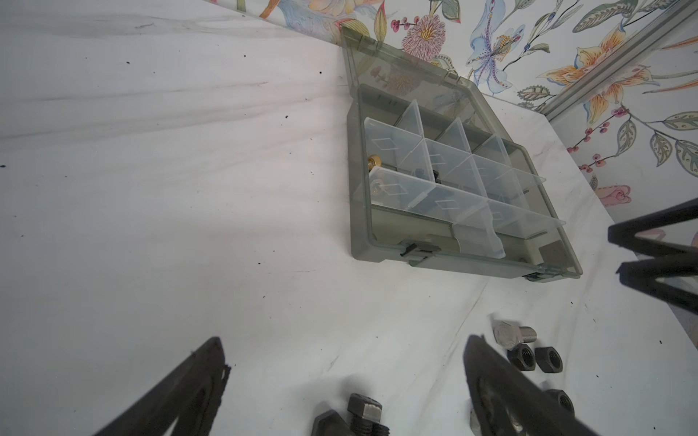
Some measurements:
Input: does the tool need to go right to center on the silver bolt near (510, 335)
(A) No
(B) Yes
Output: B
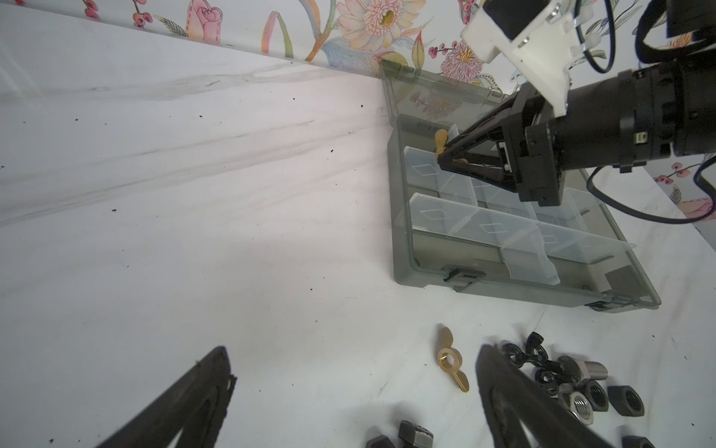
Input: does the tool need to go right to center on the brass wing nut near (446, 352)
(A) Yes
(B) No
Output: A
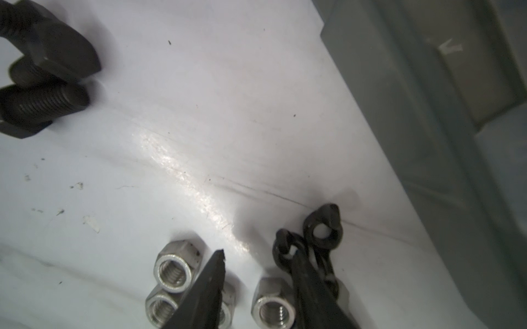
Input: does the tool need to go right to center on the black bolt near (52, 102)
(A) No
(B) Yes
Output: A
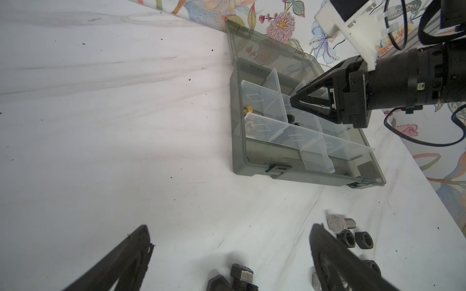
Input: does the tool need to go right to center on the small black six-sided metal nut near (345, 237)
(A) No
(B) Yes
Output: B
